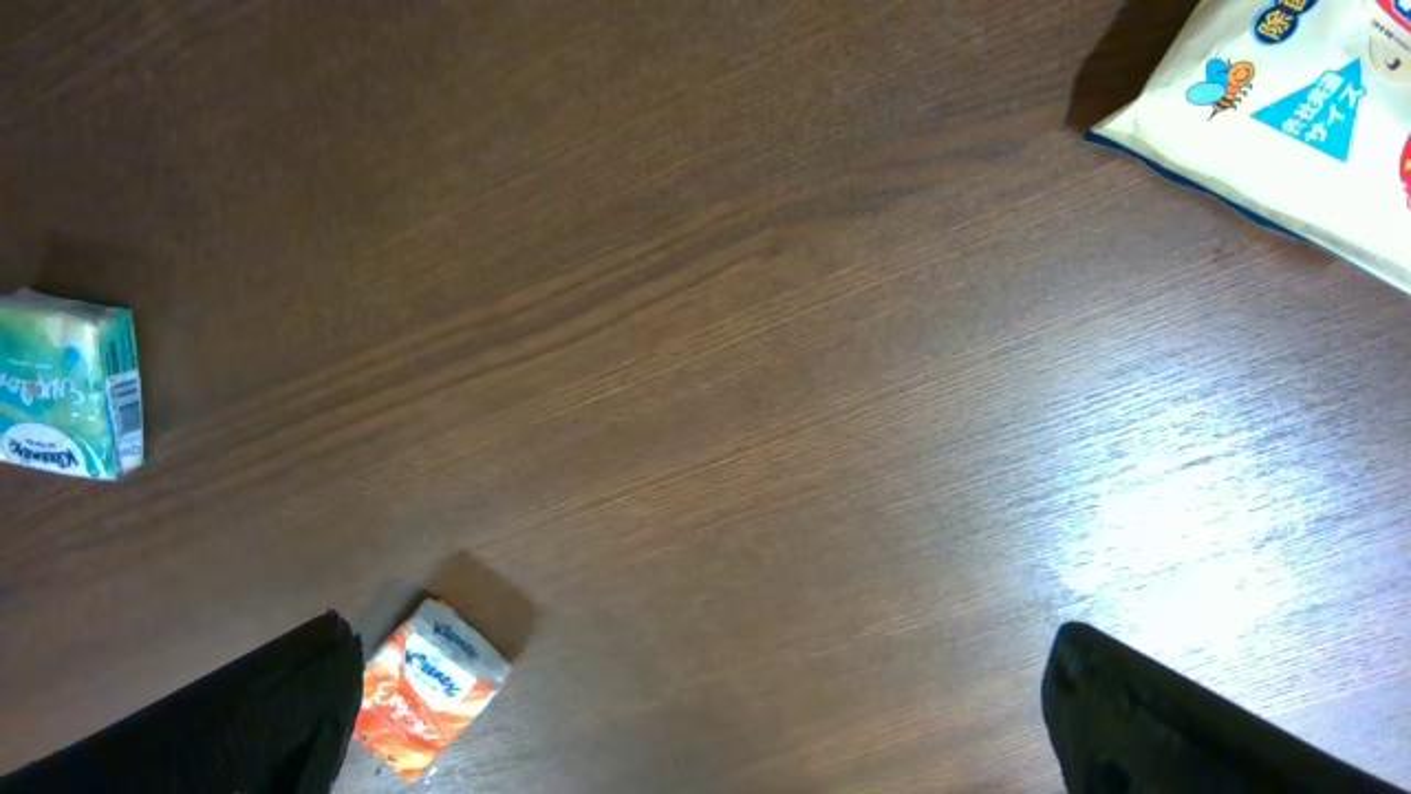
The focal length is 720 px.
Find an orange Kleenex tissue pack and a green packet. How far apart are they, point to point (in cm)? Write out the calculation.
Orange Kleenex tissue pack: pixel (433, 673), depth ≈ 33.4 cm
Green packet: pixel (71, 384), depth ≈ 29.8 cm
Gap in the image plane ≈ 19.4 cm
Depth gap = 33.4 - 29.8 = 3.6 cm
Distance = sqrt(gap in the image plane^2 + depth gap^2) = sqrt(19.4^2 + 3.6^2) = 19.7 cm
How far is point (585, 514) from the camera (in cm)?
32.6
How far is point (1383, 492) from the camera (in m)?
0.30
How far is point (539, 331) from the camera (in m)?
0.30
